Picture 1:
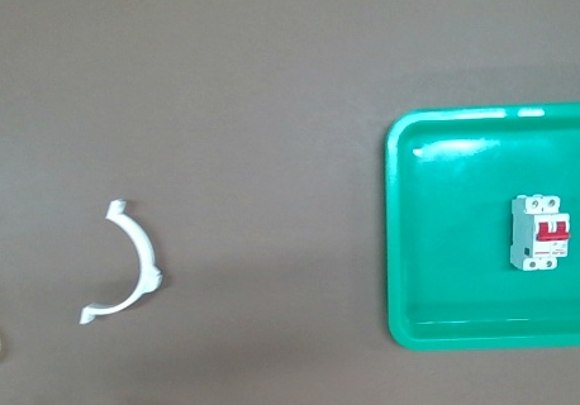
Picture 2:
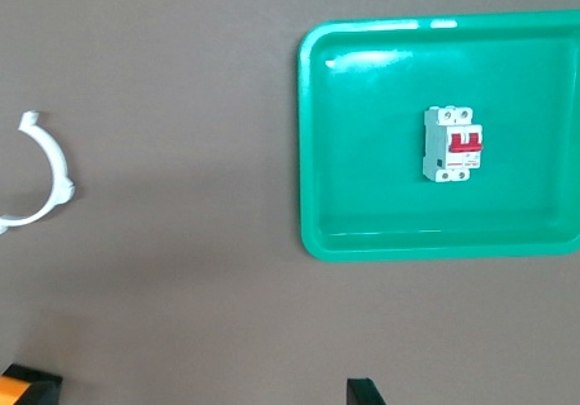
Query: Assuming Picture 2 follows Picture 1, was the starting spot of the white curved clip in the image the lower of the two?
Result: Yes.
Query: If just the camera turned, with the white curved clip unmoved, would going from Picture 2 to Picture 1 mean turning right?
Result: No.
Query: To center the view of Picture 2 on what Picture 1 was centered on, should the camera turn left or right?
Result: Left.
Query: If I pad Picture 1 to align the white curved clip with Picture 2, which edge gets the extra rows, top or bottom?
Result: Bottom.
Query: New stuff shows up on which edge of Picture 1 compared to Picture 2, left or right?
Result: Left.
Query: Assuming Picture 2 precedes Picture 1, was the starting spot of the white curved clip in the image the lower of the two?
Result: No.
